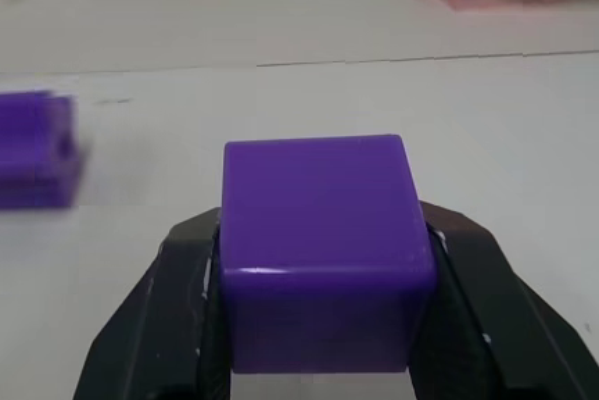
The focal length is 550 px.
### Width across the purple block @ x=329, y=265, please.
The span of the purple block @ x=329, y=265 from edge to edge is 1.1 inches.

